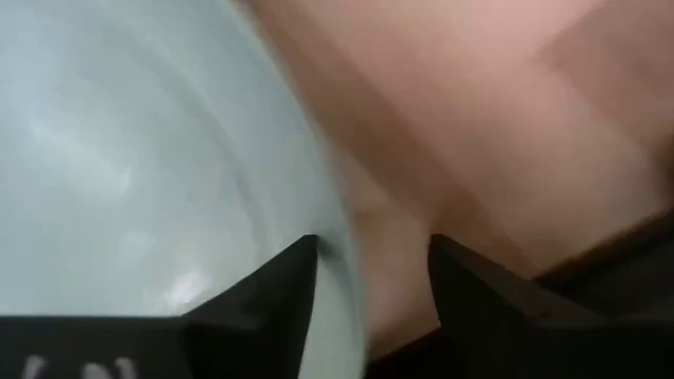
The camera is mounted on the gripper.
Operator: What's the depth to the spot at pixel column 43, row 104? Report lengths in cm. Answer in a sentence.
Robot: From the viewpoint of this photo, the spot at pixel column 43, row 104 is 11.7 centimeters away.
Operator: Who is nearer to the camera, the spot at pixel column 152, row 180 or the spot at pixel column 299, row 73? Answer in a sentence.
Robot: Checking the spot at pixel column 152, row 180 against the spot at pixel column 299, row 73, the one with less depth is the spot at pixel column 299, row 73.
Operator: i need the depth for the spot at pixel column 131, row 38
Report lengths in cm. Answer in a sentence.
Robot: From the lens, the spot at pixel column 131, row 38 is about 10.4 centimeters away.
